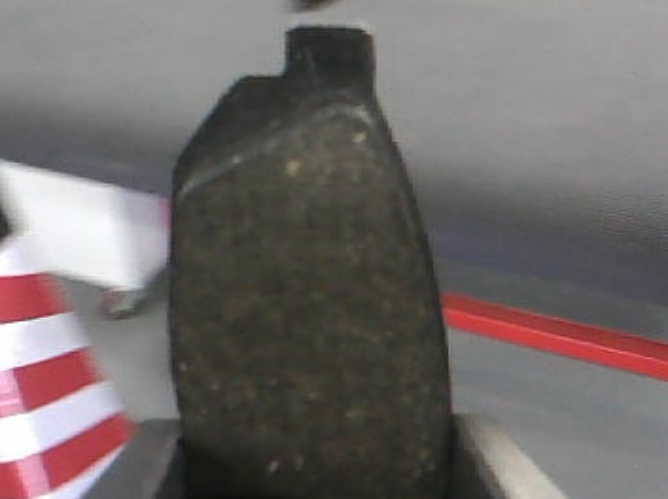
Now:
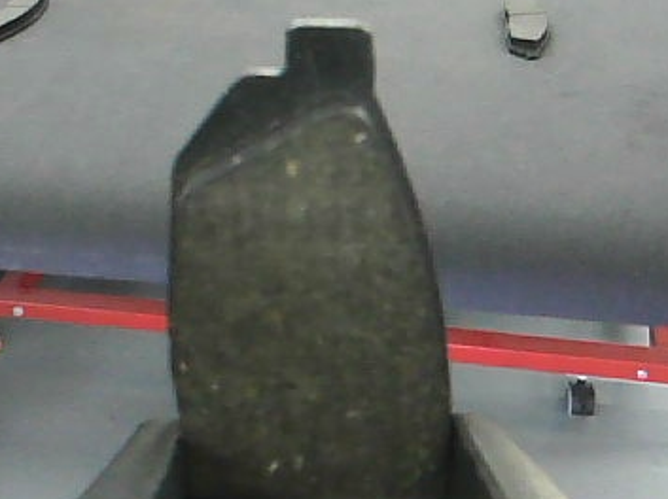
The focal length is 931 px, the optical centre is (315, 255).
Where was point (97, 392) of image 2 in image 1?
hidden
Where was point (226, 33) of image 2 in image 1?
[544, 20]
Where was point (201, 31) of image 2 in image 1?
[517, 15]
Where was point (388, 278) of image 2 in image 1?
moved
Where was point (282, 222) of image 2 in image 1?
moved
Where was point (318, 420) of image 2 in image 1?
moved
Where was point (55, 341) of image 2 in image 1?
hidden
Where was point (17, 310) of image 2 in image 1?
hidden
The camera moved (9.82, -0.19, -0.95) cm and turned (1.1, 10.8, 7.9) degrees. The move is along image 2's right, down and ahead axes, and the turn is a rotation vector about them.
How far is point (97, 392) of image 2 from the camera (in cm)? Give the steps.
Match in image 1: hidden, so can't triangulate
Depth by eye ≈ 171.9 cm
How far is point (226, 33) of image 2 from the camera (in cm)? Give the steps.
Match in image 1: (544, 20)
Lens distortion: small
With the camera's turn undone = (544, 20) rotated by (-1.1, -10.8, -7.9) degrees = (332, 28)
Parallax in x = 332 - 226 = 106 px
Pixels from centre = 332 - 315 = 17 px
Depth = (focal length × move right - pixels from centre × move ahead) / parallax = (931 × 9.82 - 17 × (-0.95)) / 106 = (9142.42 - (-16.15)) / 106 = 9158.57 / 106 = 86.4 cm
